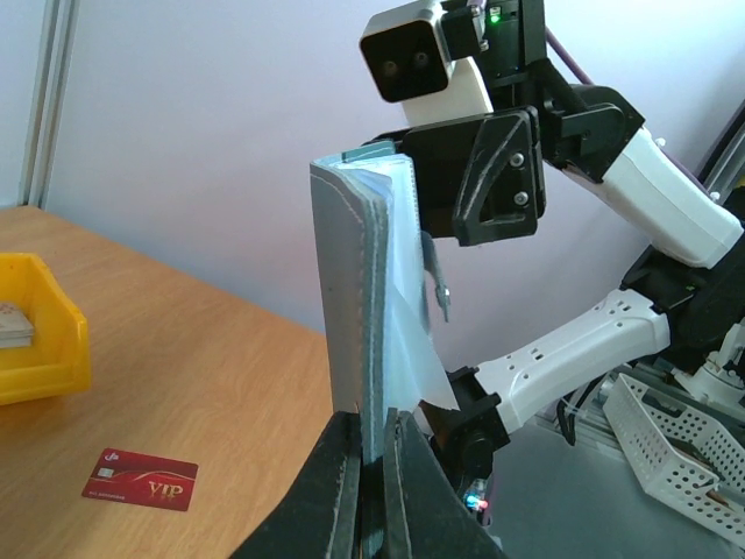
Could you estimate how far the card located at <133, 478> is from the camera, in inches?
15.7
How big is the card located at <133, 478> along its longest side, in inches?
3.3
